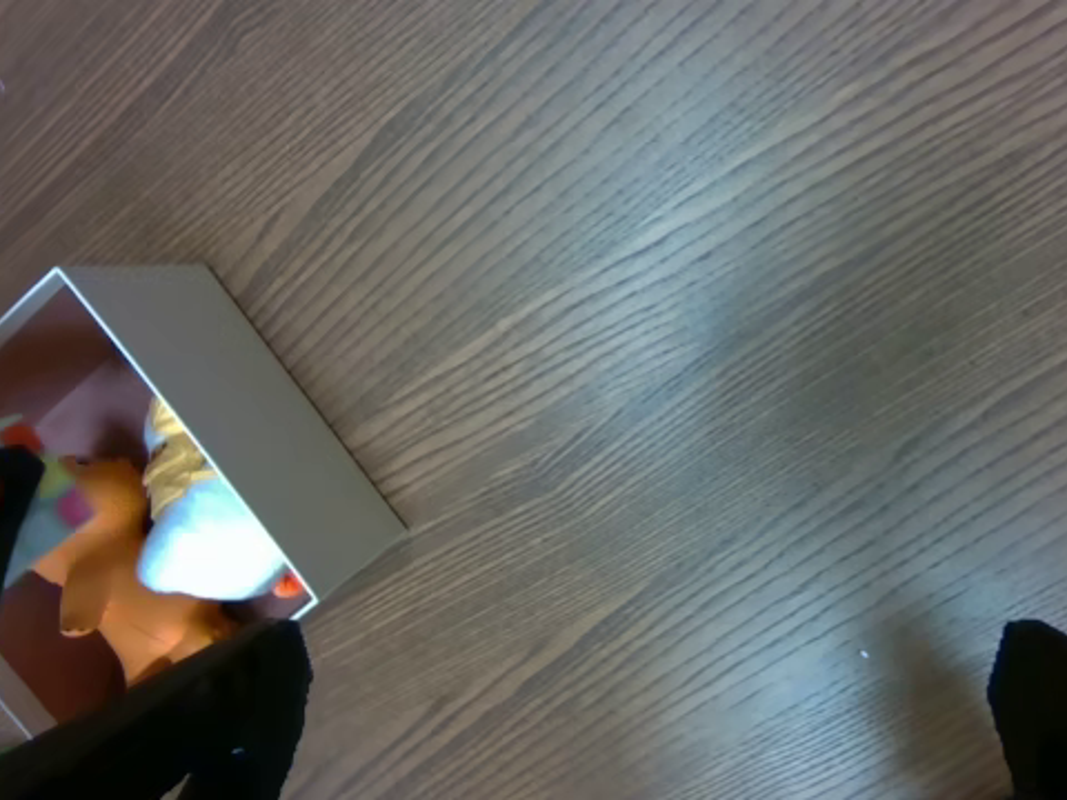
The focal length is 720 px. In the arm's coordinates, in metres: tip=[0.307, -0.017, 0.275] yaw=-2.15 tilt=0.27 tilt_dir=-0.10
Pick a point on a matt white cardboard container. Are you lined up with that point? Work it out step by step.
Matt white cardboard container: pixel (118, 334)
Spot straight below the gripper: (710, 360)
Offset right in the image ~ -0.264 m
Offset up in the image ~ 0.018 m
Image right, in the arm's axes = (cos(yaw), sin(yaw)) = (cos(-2.15), sin(-2.15)) = (-0.547, -0.837)
Image up, in the arm's axes = (-sin(yaw), cos(yaw)) = (0.837, -0.547)
Move = offset right * image right + offset up * image up = -0.264 * (-0.547, -0.837) + 0.018 * (0.837, -0.547) = (0.159, 0.211) m
Target = tip + move = (0.307, -0.017) + (0.159, 0.211) = (0.466, 0.194) m
Length of the move = sqrt(0.159**2 + 0.211**2) = 0.264 m
Lined up (within 0.02 m)? 0.264 >= 0.02, so no
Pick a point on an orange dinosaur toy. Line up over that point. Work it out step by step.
Orange dinosaur toy: pixel (158, 630)
Spot straight below the gripper: (710, 360)
Offset right in the image ~ -0.293 m
Offset up in the image ~ -0.147 m
Image right, in the arm's axes = (cos(yaw), sin(yaw)) = (cos(-2.15), sin(-2.15)) = (-0.547, -0.837)
Image up, in the arm's axes = (-sin(yaw), cos(yaw)) = (0.837, -0.547)
Move = offset right * image right + offset up * image up = -0.293 * (-0.547, -0.837) + (-0.147) * (0.837, -0.547) = (0.037, 0.326) m
Target = tip + move = (0.307, -0.017) + (0.037, 0.326) = (0.344, 0.309) m
Length of the move = sqrt(0.037**2 + 0.326**2) = 0.328 m
Lined up before moving (within 0.02 m)? 0.328 >= 0.02, so no
